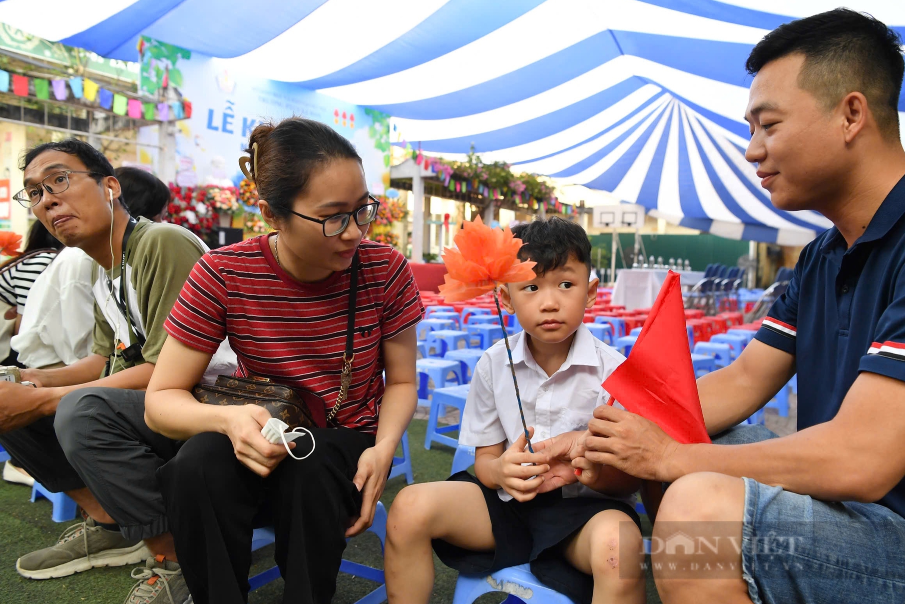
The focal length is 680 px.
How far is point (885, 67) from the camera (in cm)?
89.7
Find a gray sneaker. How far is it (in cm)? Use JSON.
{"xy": [82, 552], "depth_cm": 134.9}
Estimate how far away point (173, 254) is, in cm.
124.8
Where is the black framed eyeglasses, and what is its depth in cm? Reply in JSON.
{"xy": [49, 185], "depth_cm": 132.3}
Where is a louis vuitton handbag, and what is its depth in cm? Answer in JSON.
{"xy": [280, 393], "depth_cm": 98.3}
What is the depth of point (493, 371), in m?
1.126
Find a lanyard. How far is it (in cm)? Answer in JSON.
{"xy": [124, 287], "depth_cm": 129.8}
